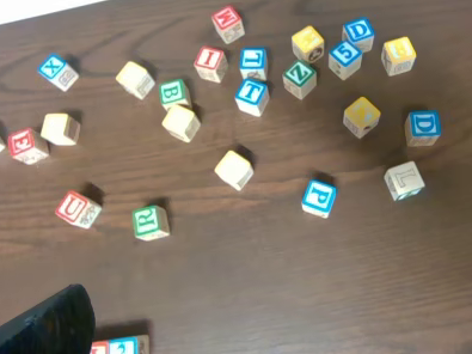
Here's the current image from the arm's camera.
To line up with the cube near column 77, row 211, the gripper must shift left.
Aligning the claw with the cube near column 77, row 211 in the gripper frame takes 9.1 inches to the left and 6.1 inches down.
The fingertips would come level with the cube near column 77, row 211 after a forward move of 12.0 inches.
